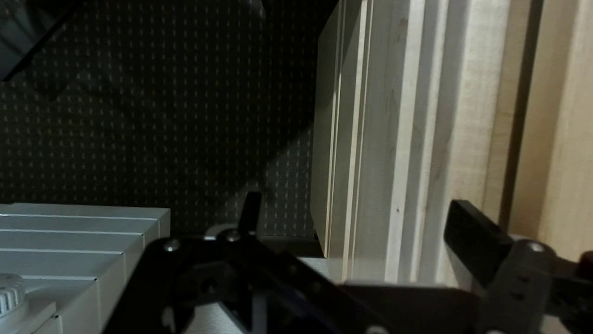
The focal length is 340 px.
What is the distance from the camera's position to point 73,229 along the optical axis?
56.2 centimetres

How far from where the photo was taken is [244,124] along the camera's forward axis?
843 mm

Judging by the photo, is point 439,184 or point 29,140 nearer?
point 439,184

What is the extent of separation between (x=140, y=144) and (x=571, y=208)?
867 mm

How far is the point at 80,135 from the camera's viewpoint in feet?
2.721

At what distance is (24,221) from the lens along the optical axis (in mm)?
586

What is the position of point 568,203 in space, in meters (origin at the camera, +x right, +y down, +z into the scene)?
(0.101, 0.013, 0.127)

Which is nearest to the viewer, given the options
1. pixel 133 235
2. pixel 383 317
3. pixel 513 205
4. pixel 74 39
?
pixel 383 317

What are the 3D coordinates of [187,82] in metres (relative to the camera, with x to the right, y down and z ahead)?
(-0.261, -0.207, 0.819)

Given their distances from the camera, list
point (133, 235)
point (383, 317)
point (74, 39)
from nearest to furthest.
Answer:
point (383, 317)
point (133, 235)
point (74, 39)

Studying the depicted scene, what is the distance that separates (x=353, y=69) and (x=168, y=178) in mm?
634

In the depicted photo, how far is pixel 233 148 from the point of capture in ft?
2.797

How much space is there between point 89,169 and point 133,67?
0.276m

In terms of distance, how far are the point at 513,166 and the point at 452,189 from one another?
2.9cm

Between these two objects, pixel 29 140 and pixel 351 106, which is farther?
pixel 29 140

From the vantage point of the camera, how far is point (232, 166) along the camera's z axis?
861 millimetres

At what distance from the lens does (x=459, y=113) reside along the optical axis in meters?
0.152

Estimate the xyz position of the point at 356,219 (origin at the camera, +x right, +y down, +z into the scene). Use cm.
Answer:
(6.0, 5.1, 34.0)

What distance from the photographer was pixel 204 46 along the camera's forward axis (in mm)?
805

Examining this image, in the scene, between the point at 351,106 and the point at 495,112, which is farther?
the point at 351,106

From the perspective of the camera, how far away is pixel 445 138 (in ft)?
0.528

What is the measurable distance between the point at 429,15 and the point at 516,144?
3.33 inches

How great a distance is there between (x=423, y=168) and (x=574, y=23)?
8.8 cm
